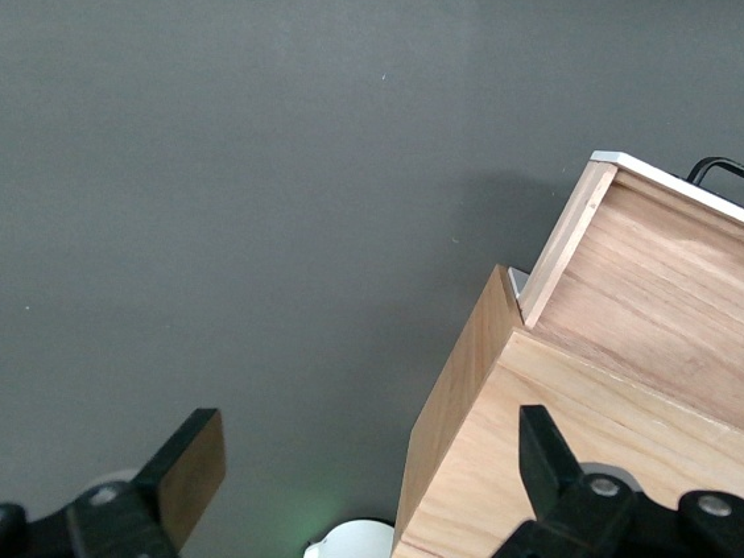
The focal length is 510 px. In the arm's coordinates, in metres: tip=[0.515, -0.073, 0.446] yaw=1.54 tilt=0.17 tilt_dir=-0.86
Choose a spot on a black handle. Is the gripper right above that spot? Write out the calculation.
Black handle: at (707, 162)
Spot straight below the gripper: (444, 222)
Offset right in the image ≈ 0.228 m
Offset up in the image ≈ 0.073 m
Image right, in the arm's axes = (cos(yaw), sin(yaw)) = (cos(1.54), sin(1.54)) = (0.031, 1.000)
Image up, in the arm's axes = (-sin(yaw), cos(yaw)) = (-1.000, 0.031)
Move = offset right × image right + offset up × image up = 0.228 × (0.031, 1.000) + 0.073 × (-1.000, 0.031) = (-0.066, 0.230) m
New position = tip + move = (0.515, -0.073) + (-0.066, 0.230) = (0.449, 0.157) m
Distance to move = √((-0.066)² + 0.230²) = 0.239 m
Lined up (within 0.02 m)? 0.239 ≥ 0.02, so no
